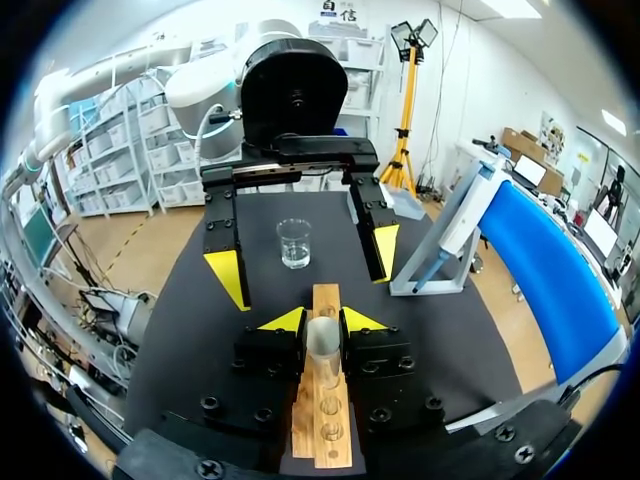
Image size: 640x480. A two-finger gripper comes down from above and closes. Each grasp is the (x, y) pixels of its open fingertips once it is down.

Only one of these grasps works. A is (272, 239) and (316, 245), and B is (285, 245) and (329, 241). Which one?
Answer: A

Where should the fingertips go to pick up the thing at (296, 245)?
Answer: [[273, 242], [316, 239]]

